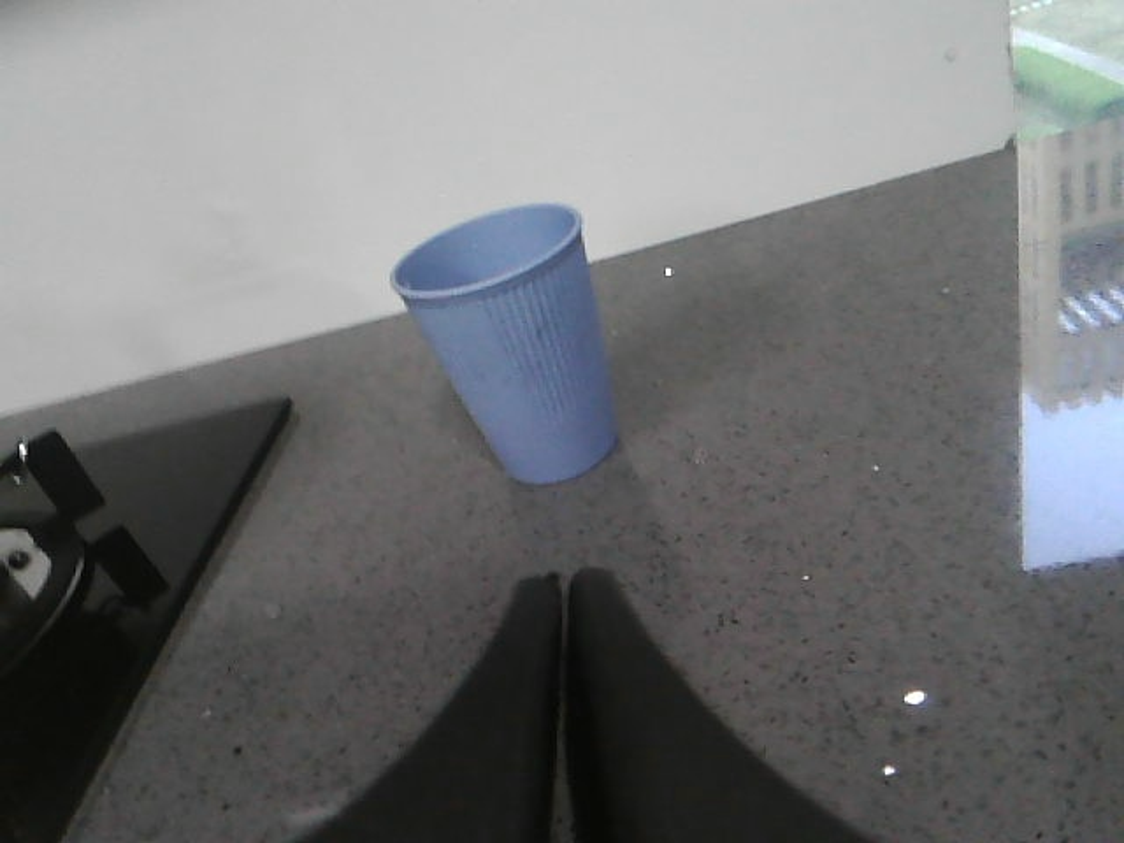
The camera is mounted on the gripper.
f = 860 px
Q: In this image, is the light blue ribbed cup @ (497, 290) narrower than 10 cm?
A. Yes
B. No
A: A
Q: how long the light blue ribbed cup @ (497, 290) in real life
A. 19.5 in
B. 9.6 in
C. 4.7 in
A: C
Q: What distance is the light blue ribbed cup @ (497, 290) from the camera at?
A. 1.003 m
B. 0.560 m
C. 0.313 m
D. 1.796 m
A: C
